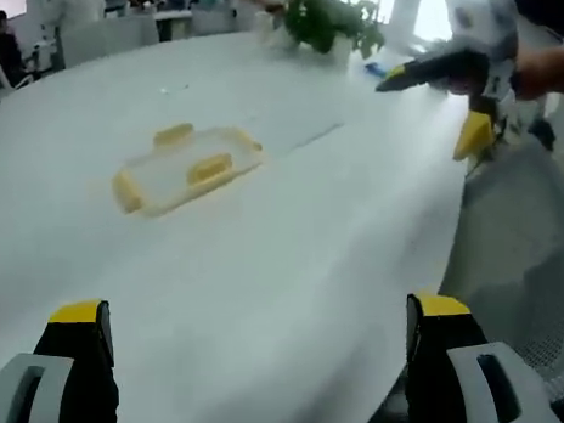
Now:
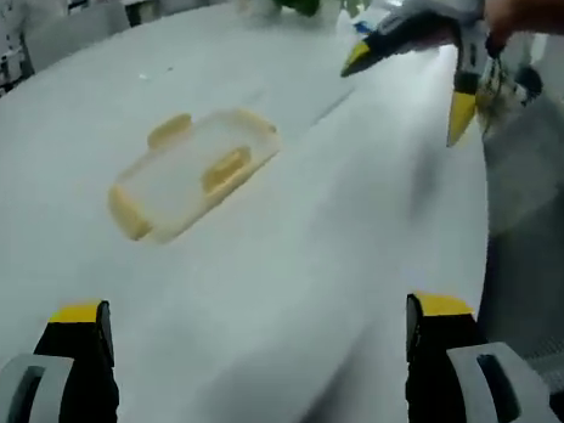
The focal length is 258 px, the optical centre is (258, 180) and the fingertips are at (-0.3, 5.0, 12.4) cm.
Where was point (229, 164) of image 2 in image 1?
[211, 166]
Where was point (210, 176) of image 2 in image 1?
[195, 173]
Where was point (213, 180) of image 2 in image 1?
[196, 176]
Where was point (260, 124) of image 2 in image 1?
[249, 141]
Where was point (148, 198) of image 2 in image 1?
[145, 184]
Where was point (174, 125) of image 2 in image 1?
[177, 131]
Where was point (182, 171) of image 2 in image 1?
[177, 167]
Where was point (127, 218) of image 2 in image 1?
[124, 196]
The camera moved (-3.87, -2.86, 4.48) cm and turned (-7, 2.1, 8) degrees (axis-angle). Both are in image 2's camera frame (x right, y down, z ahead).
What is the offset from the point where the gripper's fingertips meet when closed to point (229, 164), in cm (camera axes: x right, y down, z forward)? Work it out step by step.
In image 1: (211, 166)
Lens distortion: small
With the camera's turn undone = (211, 166) rotated by (7, -2.1, -8) degrees = (197, 141)
Disparity in x = 197 − 229 = -32 px
Pixels from centre = 197 − 258 = -61 px
Depth = (focal length × move right − pixels from centre × move ahead) / disparity = (258 × (-3.87) − (-61) × 4.48) / (-32) = (-998.46 − (-273.28)) / (-32) = -725.18 / (-32) = 22.7 cm
Right of the camera = (x − centre x) × depth / focal length = (229 − 258) × 22.7 / 258 = -2.6 cm
Down from the camera = (y − centre y) × depth / focal length = (164 − 180) × 22.7 / 258 = -1.4 cm
Offset = (right, down, depth) − fingertips = (-2.6, -1.4, 22.7) − (-0.3, 5.0, 12.4) = (-2.3, -6.4, 10.3) cm
Between the fingers? no
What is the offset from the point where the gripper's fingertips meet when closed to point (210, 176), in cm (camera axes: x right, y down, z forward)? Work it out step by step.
In image 1: (195, 173)
Lens distortion: too large to triangulate
Estimated depth ≈ 22.6 cm
Right of the camera = (x − centre x) × depth / focal length = (210 − 258) × 22.6 / 258 = -4.2 cm
Down from the camera = (y − centre y) × depth / focal length = (176 − 180) × 22.6 / 258 = -0.4 cm
Offset = (right, down, depth) − fingertips = (-4.2, -0.4, 22.6) − (-0.3, 5.0, 12.4) = (-3.9, -5.4, 10.2) cm
Between the fingers? no
